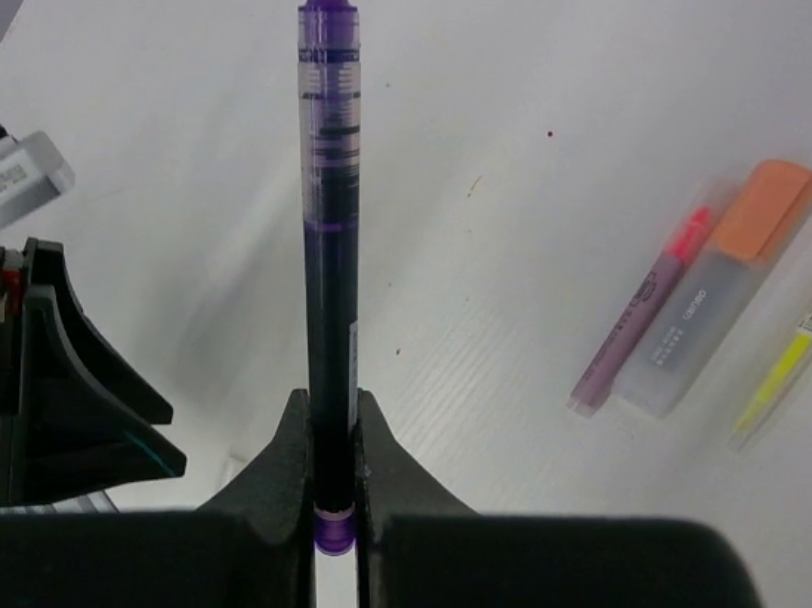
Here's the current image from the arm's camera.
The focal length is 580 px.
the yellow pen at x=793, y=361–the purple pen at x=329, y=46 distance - 23.9 centimeters
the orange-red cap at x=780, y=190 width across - 2.4 centimeters
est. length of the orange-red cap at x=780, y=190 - 4.3 centimeters
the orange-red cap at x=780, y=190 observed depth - 23.0 centimeters
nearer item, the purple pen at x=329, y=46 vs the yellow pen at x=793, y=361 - The purple pen
